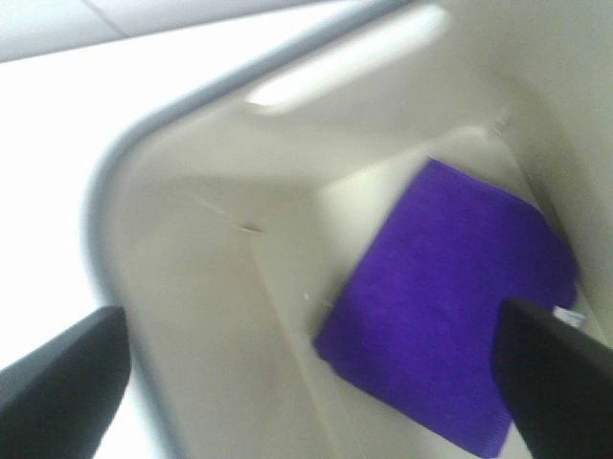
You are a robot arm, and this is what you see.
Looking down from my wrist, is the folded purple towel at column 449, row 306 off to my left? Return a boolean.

False

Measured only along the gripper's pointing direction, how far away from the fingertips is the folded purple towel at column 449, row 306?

Approx. 7.2in.

